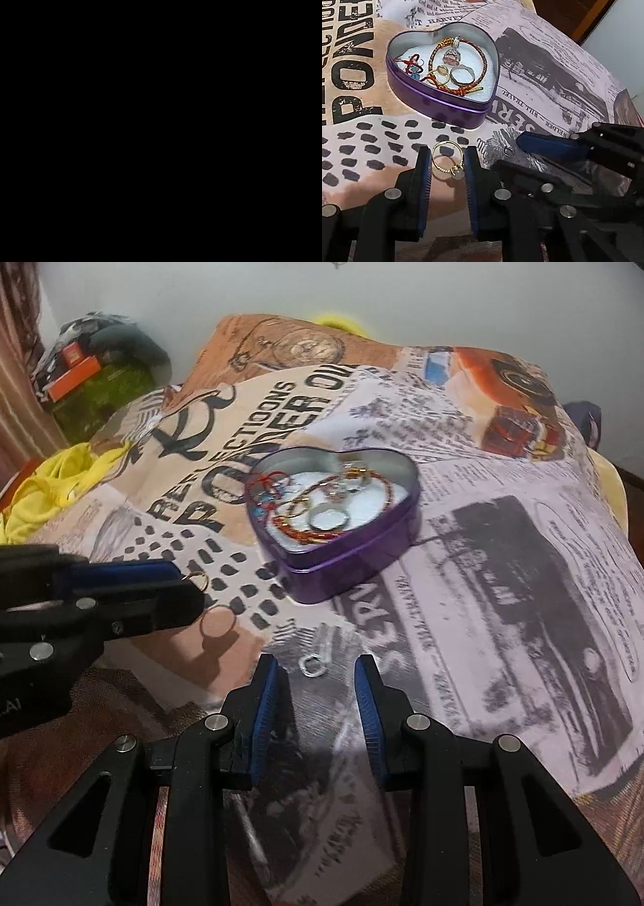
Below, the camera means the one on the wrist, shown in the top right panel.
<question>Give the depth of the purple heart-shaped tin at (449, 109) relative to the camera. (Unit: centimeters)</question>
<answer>16.1</answer>
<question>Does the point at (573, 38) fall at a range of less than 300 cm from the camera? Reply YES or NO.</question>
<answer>YES</answer>
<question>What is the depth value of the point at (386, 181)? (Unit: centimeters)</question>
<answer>12.2</answer>
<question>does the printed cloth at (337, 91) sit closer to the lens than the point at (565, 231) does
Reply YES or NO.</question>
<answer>NO</answer>
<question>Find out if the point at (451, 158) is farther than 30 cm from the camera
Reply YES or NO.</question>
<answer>NO</answer>
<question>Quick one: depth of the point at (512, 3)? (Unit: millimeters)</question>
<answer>331</answer>
